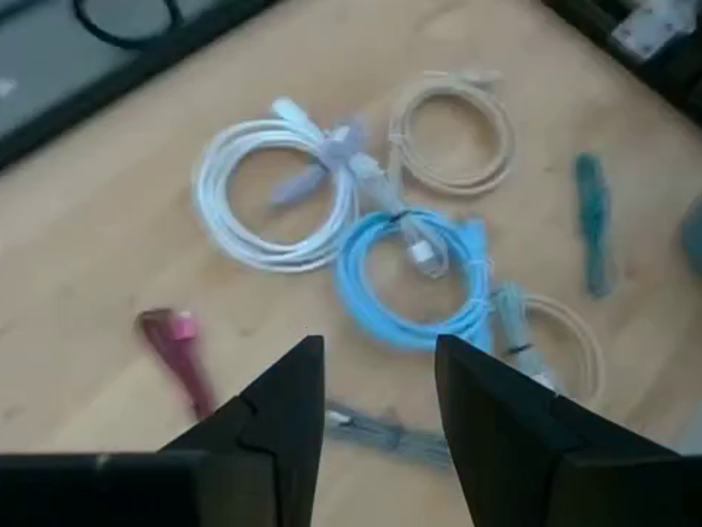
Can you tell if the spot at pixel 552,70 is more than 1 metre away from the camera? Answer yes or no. No.
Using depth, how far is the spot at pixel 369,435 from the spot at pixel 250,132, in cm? It's about 29.1 centimetres.
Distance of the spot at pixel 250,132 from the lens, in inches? 17.6 inches.
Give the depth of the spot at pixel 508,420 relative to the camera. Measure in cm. About 7.1 centimetres from the camera.
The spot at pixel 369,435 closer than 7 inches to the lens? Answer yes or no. No.
